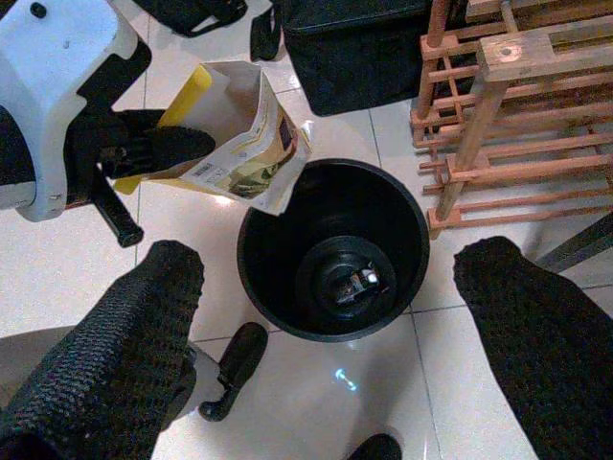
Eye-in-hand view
<question>Pick the nearer of the point at (382, 191) and the packet located at (239, 140).</question>
<answer>The packet located at (239, 140)</answer>
<question>Could you estimate how far the point at (548, 437) is from the camera?</question>
<answer>Approx. 6.8 cm</answer>
<question>The point at (251, 190) and the point at (229, 330): which one is nearer to the camera?</question>
<answer>The point at (251, 190)</answer>
<question>How much is the distance from the point at (229, 330) to the packet located at (239, 140)?</question>
<answer>Approx. 51.6 cm</answer>
